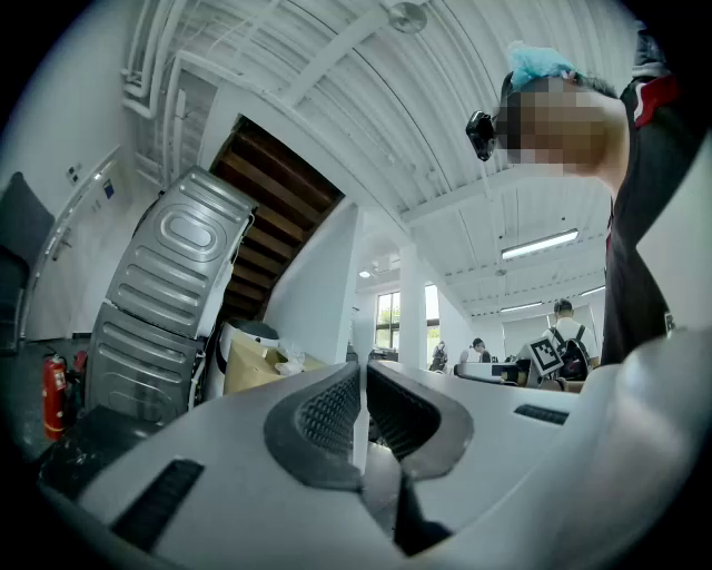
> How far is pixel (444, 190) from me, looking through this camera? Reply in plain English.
About 5.2 feet from the camera.
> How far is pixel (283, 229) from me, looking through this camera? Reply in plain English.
About 5.6 feet from the camera.
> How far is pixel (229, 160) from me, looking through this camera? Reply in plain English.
About 3.7 feet from the camera.
